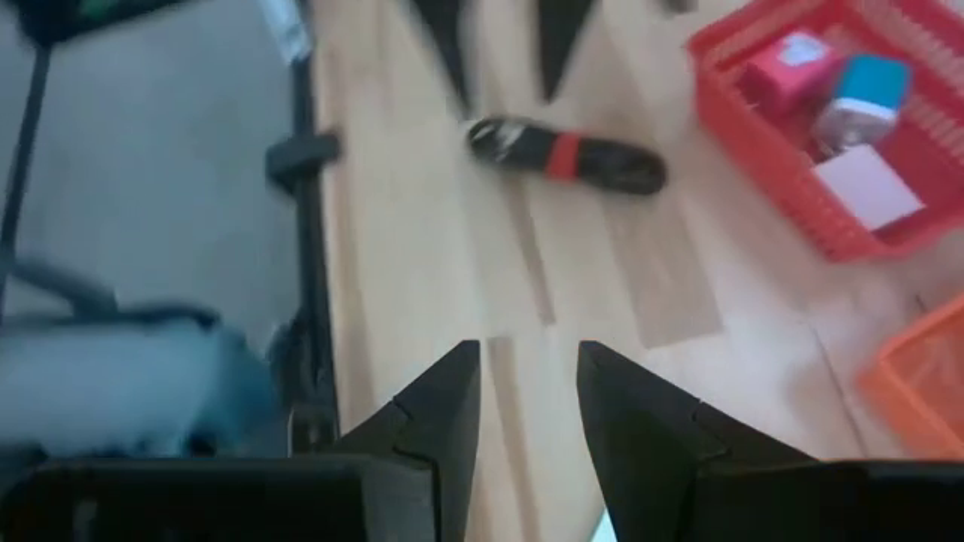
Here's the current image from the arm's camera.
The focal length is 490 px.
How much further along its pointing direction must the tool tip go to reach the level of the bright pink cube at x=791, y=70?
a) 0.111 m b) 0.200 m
b
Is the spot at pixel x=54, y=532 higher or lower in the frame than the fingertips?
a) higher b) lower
b
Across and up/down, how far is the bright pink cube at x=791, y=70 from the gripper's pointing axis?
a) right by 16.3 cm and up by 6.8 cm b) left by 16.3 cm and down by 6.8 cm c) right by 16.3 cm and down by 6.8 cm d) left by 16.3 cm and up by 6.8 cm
a
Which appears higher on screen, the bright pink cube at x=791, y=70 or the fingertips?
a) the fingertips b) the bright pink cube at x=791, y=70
b
